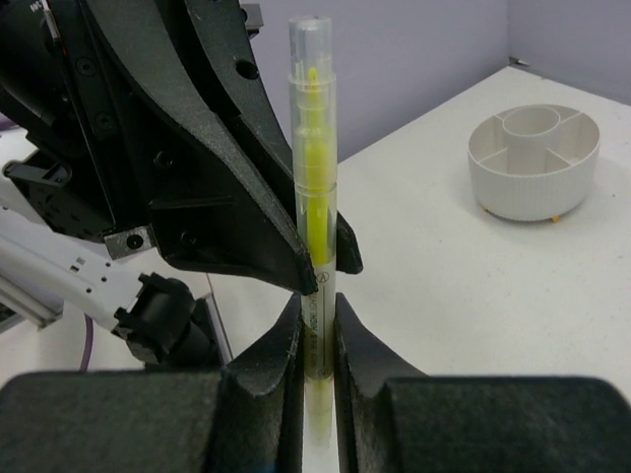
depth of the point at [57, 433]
The camera is 3 cm from the point at [57, 433].

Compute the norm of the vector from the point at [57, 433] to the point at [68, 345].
They're about 75 cm apart.

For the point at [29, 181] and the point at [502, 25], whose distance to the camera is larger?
The point at [502, 25] is further.

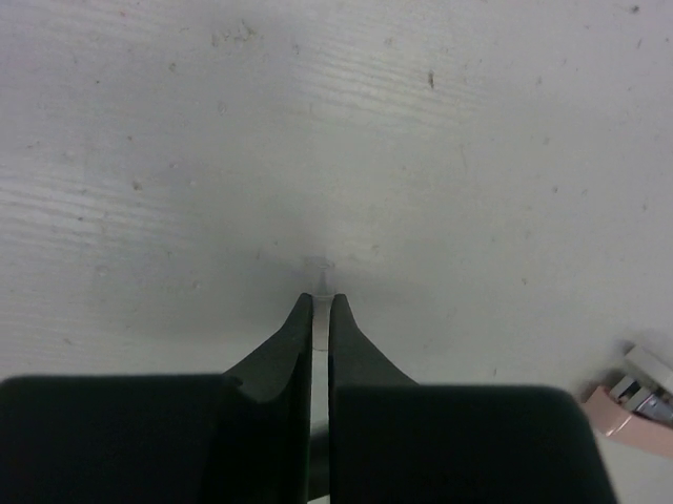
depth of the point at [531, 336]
The camera is 18 cm from the point at [531, 336].

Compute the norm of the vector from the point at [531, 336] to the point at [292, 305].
They're about 10 cm apart.

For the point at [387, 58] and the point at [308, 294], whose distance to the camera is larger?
The point at [308, 294] is further.

